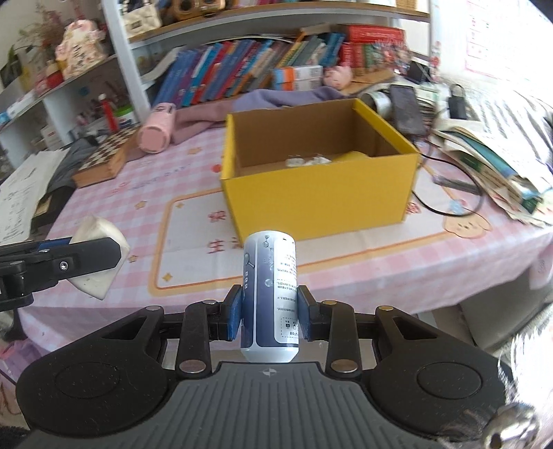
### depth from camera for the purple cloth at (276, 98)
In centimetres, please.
67.1

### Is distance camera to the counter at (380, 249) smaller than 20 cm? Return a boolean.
False

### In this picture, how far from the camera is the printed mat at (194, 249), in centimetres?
37.4

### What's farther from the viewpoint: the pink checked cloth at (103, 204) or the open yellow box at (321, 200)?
pink checked cloth

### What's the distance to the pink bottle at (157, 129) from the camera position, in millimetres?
578

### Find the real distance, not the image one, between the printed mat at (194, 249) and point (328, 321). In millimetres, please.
310

